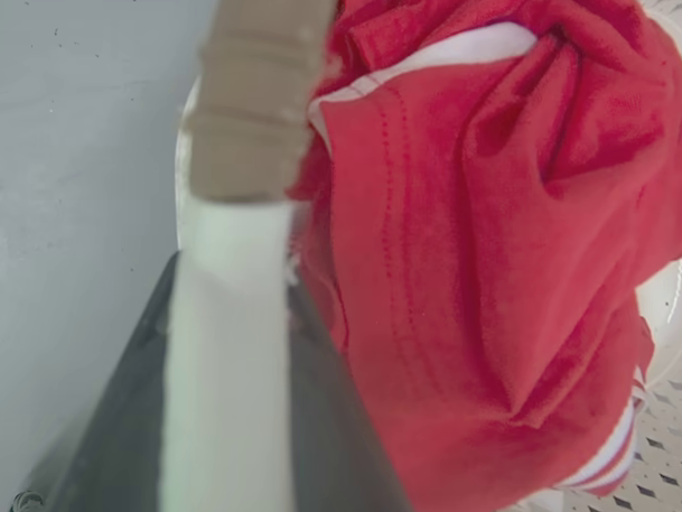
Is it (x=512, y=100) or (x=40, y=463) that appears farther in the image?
(x=40, y=463)

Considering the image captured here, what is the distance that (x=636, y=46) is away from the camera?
150 mm

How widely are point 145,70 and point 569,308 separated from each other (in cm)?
38.0

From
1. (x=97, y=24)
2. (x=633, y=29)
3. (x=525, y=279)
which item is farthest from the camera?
(x=97, y=24)

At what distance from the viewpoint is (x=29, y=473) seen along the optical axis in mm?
438

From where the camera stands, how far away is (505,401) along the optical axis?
13.4 centimetres

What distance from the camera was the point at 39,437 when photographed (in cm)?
44.0

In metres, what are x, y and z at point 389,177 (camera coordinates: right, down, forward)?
(0.011, -0.018, 0.132)

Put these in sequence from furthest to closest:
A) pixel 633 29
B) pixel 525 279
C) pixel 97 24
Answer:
1. pixel 97 24
2. pixel 633 29
3. pixel 525 279

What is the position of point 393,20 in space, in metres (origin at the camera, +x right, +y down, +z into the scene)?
(0.014, -0.063, 0.148)

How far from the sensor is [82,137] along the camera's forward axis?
408 millimetres

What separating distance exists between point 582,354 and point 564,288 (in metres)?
0.026

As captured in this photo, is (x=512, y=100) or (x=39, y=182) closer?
(x=512, y=100)

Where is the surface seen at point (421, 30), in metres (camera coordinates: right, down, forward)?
(0.021, -0.061, 0.150)

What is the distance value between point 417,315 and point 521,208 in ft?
0.108

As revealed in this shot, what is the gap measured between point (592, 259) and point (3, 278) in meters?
0.423

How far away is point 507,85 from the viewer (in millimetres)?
140

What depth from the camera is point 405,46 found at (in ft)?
0.489

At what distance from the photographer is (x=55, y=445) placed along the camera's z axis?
0.436 meters

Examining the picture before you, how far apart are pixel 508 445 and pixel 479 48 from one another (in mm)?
104

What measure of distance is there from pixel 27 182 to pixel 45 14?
132 millimetres

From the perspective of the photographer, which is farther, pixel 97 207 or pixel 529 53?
pixel 97 207

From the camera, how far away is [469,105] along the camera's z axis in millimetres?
139
